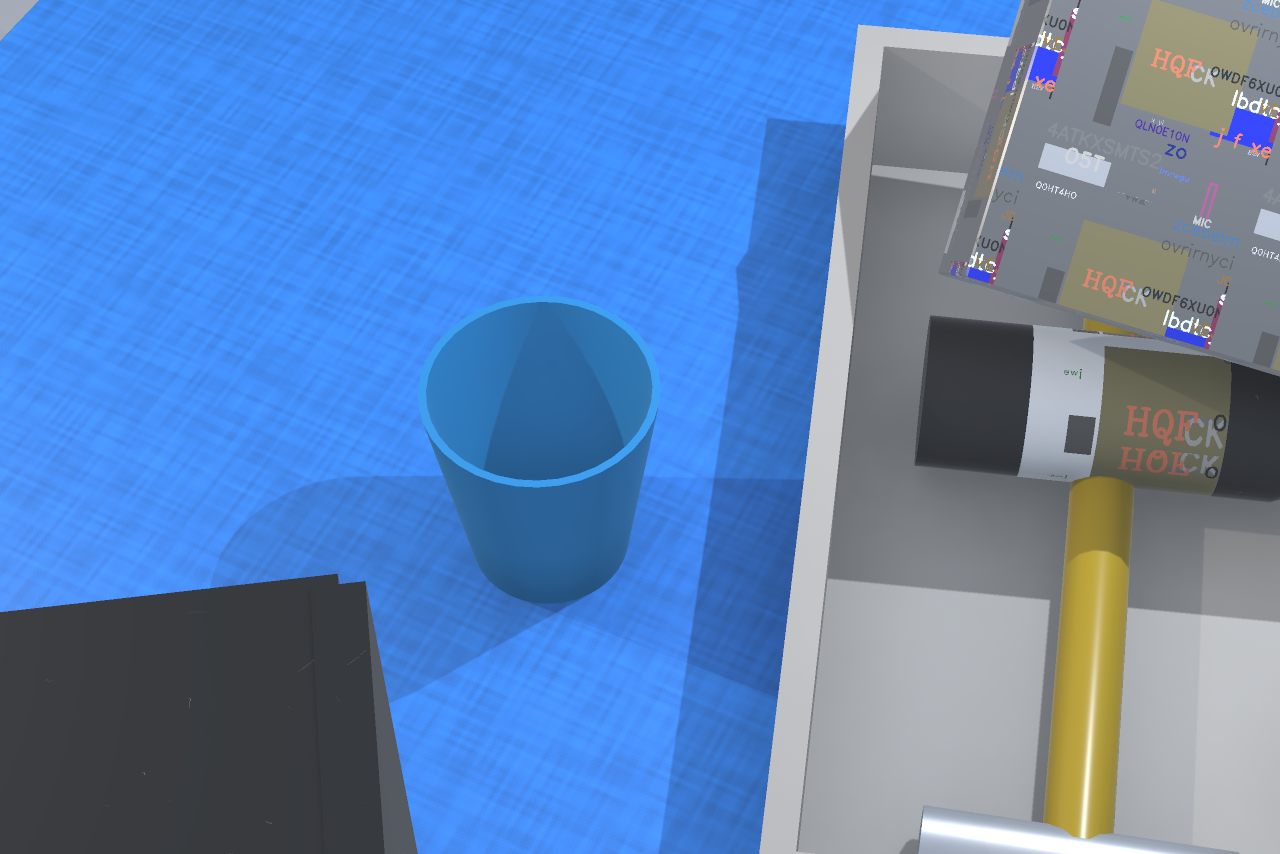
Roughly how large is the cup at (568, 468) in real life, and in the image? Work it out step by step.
Actual size ≈ 11.6 cm
Opposite edges: (504, 301), (610, 577)
Apparent size = √((610 - 504)² + (577 - 301)²) = 296 px
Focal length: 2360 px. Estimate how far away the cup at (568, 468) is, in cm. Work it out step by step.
Distance from the camera = focal length · actual size / apparent size = 2360 · 11.6 / 296 = 92.5 cm
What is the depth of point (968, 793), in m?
0.86
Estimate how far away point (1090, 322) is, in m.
0.96
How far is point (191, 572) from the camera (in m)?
0.92
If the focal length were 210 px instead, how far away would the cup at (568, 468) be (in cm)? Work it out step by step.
Distance from the camera = focal length · actual size / apparent size = 210 · 11.6 / 296 = 8.2 cm
